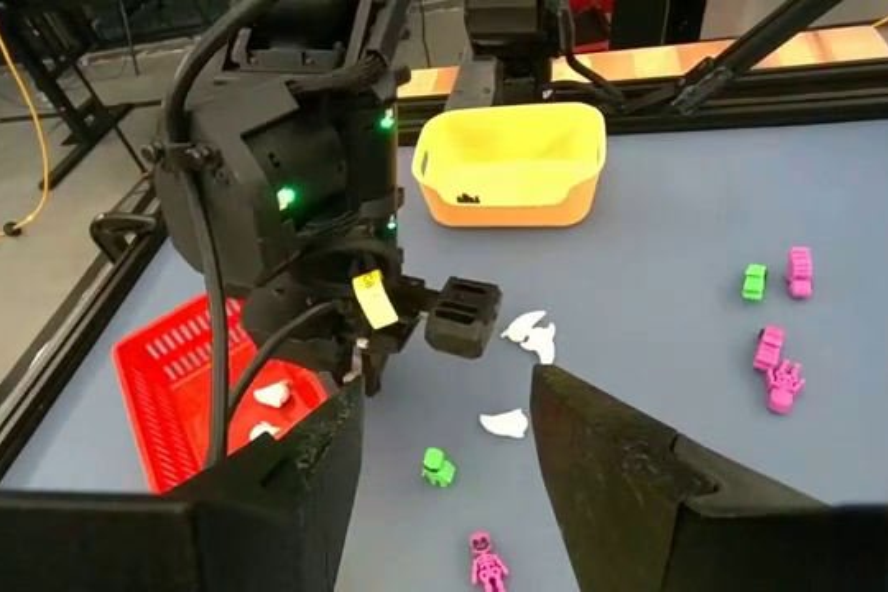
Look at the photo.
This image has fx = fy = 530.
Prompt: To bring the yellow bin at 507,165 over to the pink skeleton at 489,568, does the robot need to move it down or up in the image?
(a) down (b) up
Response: (a) down

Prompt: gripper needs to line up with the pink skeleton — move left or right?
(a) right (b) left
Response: (a) right

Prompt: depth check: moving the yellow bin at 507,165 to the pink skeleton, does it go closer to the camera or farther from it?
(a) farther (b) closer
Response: (b) closer

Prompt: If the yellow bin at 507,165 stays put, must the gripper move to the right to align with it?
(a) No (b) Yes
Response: (b) Yes

